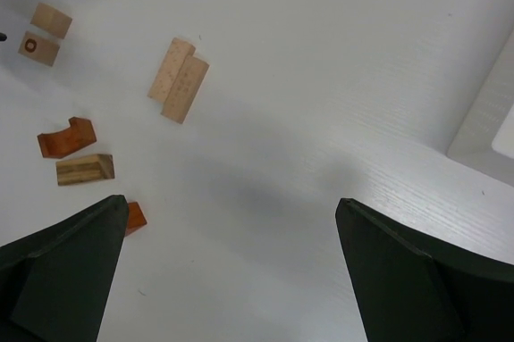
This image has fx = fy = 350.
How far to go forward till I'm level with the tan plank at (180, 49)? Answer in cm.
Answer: 27.0 cm ahead.
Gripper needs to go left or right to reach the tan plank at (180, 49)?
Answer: Pretty sure it's left.
